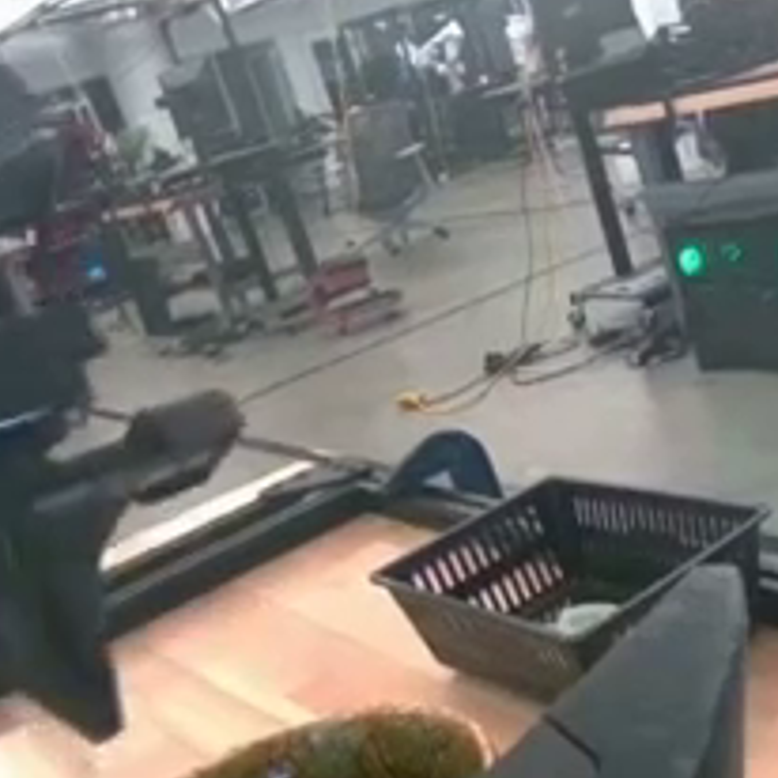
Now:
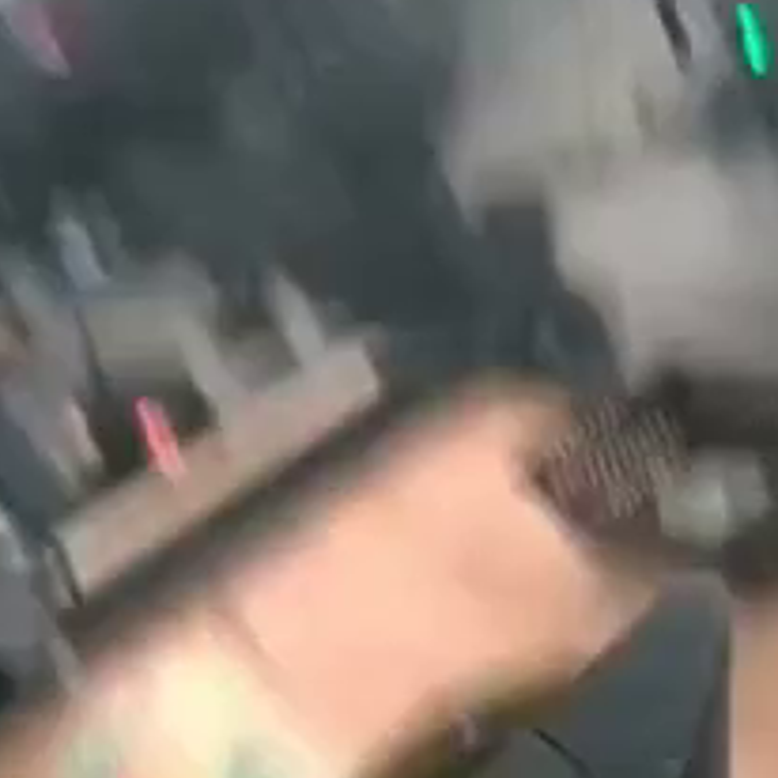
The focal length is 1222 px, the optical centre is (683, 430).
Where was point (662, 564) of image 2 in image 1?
[520, 694]
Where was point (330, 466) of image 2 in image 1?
[193, 589]
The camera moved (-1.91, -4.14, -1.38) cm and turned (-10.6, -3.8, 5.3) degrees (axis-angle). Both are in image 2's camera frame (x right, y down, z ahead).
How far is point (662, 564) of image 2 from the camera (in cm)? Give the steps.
Match in image 1: (520, 694)
Lens distortion: small
Without the rotation = (520, 694) rotated by (10.6, 3.8, -5.3) degrees = (619, 473)
Disparity in y = 473 − 564 = -91 px
Pixels from centre = 473 − 430 = 43 px
Depth = (focal length × move down − pixels from centre × move ahead) / disparity = (1222 × (-4.14) − 43 × (-1.38)) / (-91) = (-5059.08 − (-59.34)) / (-91) = -4999.74 / (-91) = 54.9 cm
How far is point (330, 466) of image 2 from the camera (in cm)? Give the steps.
Match in image 1: (193, 589)
Lens distortion: small
Without the rotation = (193, 589) rotated by (10.6, 3.8, -5.3) degrees = (295, 401)
Disparity in y = 401 − 466 = -65 px
Pixels from centre = 401 − 430 = -29 px
Depth = (focal length × move down − pixels from centre × move ahead) / disparity = (1222 × (-4.14) − (-29) × (-1.38)) / (-65) = (-5059.08 − 40.02) / (-65) = -5099.1 / (-65) = 78.4 cm
